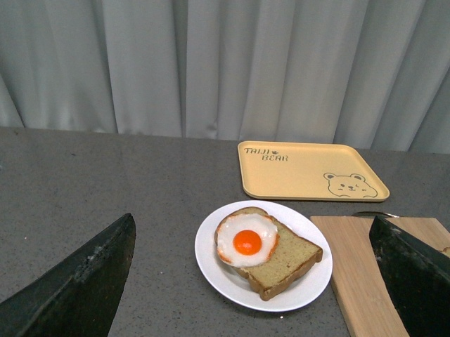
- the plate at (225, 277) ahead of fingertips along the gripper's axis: 17.4 centimeters.
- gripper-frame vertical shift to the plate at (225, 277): Down: 24.1 centimeters.
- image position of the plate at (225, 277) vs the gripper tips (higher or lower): Lower.
